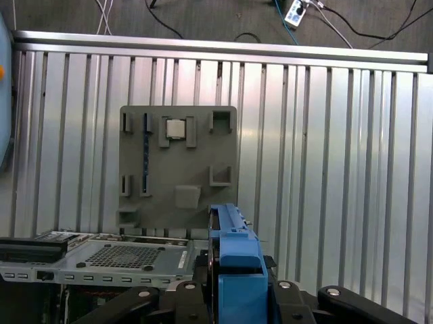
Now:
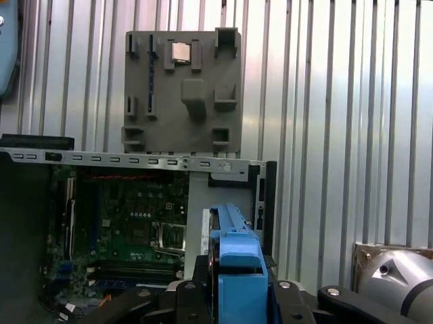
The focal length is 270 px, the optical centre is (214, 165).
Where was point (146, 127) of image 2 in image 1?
[141, 205]
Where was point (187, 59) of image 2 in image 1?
[182, 135]
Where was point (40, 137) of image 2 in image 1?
[33, 243]
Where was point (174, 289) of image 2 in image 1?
on the gripper
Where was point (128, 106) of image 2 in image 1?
[122, 186]
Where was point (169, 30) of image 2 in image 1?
[164, 102]
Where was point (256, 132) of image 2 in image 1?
[251, 208]
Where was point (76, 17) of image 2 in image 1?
[69, 91]
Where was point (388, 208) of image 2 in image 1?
[385, 283]
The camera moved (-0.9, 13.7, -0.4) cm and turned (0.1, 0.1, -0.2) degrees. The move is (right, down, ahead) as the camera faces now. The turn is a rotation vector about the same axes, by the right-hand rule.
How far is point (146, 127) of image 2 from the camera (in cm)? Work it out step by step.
In image 1: (141, 205)
Lens distortion: small
Without the rotation = (141, 205) rotated by (-0.1, -0.1, 0.2) degrees = (140, 205)
Parallax in y = 205 - 127 = 78 px
Pixels from centre = 205 - 165 = 40 px
Depth = (focal length * move down - pixels from centre * move ahead) / parallax = (270 * 13.7 - 40 * (-0.4)) / 78 = (3699 - (-16)) / 78 = 3715 / 78 = 47.6 cm
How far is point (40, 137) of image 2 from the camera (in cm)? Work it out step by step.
In image 1: (33, 243)
Lens distortion: small
Without the rotation = (33, 243) rotated by (-0.1, -0.1, 0.2) degrees = (32, 243)
Parallax in y = 243 - 137 = 106 px
Pixels from centre = 243 - 165 = 78 px
Depth = (focal length * move down - pixels from centre * move ahead) / parallax = (270 * 13.7 - 78 * (-0.4)) / 106 = (3699 - (-31.2)) / 106 = 3730.2 / 106 = 35.2 cm
